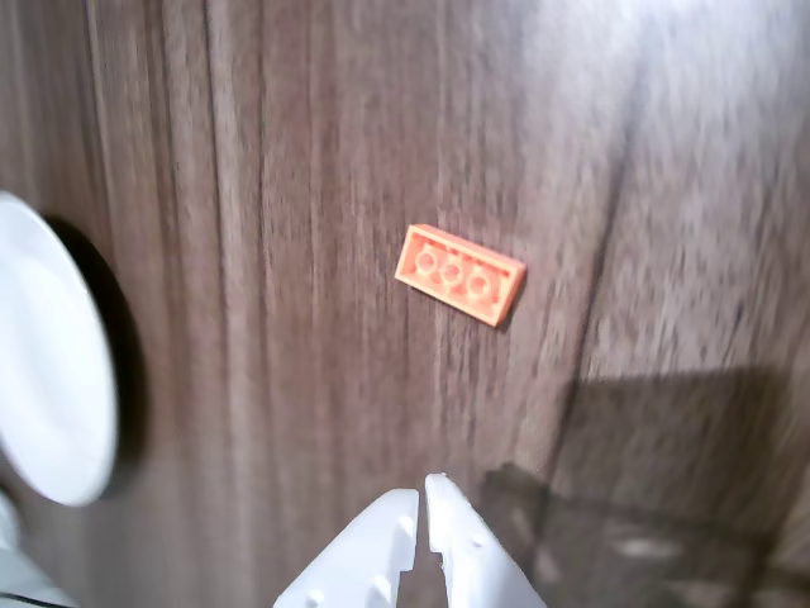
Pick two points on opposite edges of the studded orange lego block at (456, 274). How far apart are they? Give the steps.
Physical span: about 1.9 cm
Opposite edges: (445, 303), (470, 242)
Span in the image = sqrt((470 - 445)^2 + (303 - 242)^2) = 66 px
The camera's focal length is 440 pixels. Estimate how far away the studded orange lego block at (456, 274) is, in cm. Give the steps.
Depth = focal length * physical span / span in the image = 440 * 1.9 / 66 = 12.7 cm
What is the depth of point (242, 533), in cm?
23.5
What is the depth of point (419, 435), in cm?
16.3
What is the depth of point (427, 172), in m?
0.140
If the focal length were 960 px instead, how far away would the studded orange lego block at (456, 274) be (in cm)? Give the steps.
Depth = focal length * physical span / span in the image = 960 * 1.9 / 66 = 27.6 cm
